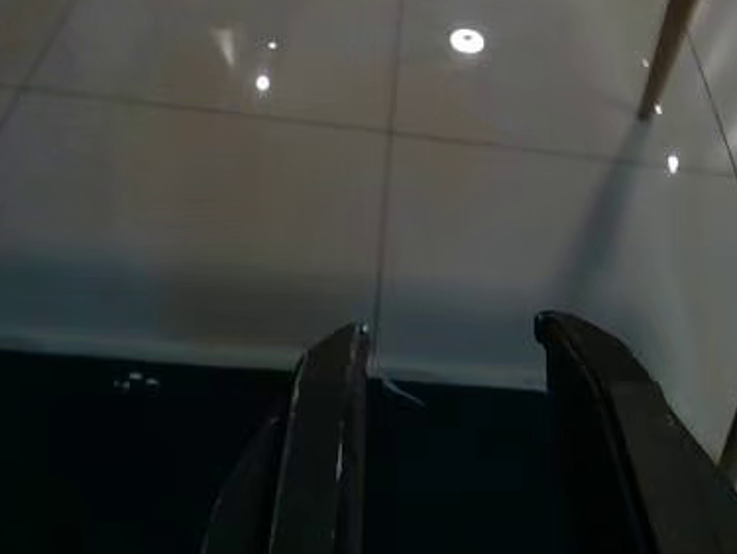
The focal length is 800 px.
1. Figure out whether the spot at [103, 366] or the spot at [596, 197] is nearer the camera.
The nearer one is the spot at [103, 366].
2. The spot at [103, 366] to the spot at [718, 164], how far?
97.3 centimeters or so.
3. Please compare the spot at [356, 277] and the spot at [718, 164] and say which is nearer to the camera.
The spot at [356, 277].
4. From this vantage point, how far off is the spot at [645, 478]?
The camera is 7.5 centimeters from the spot at [645, 478].
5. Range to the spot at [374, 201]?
Depth: 114.0 centimeters.
